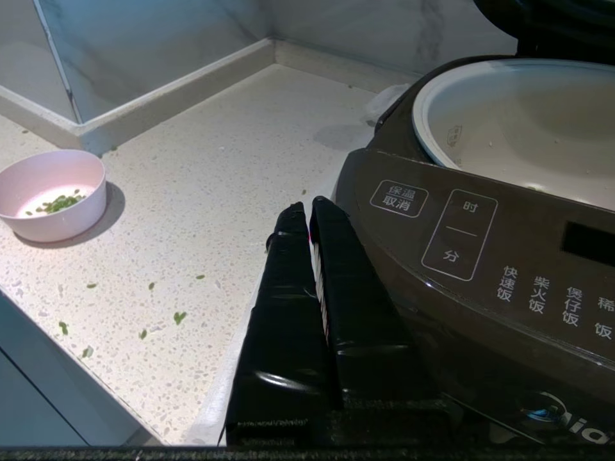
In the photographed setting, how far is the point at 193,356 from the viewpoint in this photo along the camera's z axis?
1.088ft

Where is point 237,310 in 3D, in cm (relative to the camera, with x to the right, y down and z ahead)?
(-6.3, 7.1, 36.7)

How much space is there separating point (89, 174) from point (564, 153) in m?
0.493

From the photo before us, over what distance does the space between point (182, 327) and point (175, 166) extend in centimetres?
24.4

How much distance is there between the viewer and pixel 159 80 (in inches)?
22.74

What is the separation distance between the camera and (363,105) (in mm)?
653

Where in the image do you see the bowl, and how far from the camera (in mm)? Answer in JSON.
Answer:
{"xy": [45, 193], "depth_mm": 460}

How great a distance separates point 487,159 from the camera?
0.406 metres

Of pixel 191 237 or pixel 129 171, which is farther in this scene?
pixel 129 171

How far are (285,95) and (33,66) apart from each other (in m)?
0.353

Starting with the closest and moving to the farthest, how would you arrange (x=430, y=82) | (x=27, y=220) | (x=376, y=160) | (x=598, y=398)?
(x=598, y=398) < (x=376, y=160) < (x=430, y=82) < (x=27, y=220)

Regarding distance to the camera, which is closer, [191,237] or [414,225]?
[414,225]

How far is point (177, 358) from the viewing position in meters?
0.330

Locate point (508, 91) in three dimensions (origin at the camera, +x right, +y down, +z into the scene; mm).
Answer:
(173, -120, 368)

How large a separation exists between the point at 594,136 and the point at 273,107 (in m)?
0.415

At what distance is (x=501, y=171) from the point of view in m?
0.412

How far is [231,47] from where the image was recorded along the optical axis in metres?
0.677

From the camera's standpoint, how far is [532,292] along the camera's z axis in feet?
0.505
